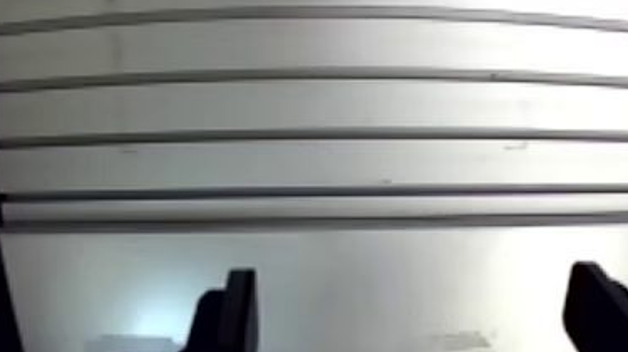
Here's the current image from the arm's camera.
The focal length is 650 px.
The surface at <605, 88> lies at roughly 0.525 m from the camera.
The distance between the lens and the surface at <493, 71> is 0.519 m.
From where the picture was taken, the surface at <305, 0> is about 0.495 m away.
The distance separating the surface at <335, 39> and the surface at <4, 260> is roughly 0.359 m.
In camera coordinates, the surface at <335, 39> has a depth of 0.506 m.
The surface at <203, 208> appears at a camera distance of 0.545 m.
